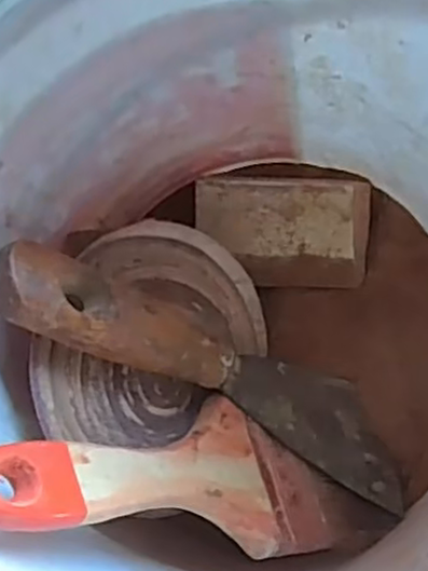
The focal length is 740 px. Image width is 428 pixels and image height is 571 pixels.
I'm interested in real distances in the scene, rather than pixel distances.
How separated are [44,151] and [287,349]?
0.135 metres

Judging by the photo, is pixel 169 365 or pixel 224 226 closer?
pixel 169 365

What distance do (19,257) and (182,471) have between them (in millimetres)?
79

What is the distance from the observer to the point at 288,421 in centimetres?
27.9

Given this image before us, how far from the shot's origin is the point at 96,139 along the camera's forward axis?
9.93 inches

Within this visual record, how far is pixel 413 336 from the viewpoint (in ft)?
1.047

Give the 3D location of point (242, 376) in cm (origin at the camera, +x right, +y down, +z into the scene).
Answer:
(1.0, 3.4, 27.2)

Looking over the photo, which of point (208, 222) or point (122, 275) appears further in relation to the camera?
point (208, 222)

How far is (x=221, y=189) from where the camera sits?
0.312 metres

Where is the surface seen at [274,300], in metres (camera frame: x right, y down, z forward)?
(0.026, 0.007, 0.321)

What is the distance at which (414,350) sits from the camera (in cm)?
31.8

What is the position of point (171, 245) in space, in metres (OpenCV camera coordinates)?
(-0.015, -0.013, 0.277)

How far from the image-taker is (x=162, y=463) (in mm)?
221

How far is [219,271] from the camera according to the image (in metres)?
0.290

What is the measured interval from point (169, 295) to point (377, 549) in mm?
129

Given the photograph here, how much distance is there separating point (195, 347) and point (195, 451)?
3.6 cm

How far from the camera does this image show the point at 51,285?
224 mm

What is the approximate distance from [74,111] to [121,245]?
5.0 cm

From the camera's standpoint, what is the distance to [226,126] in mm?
289

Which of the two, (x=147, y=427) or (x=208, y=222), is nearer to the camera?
(x=147, y=427)

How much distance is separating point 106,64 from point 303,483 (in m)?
0.154
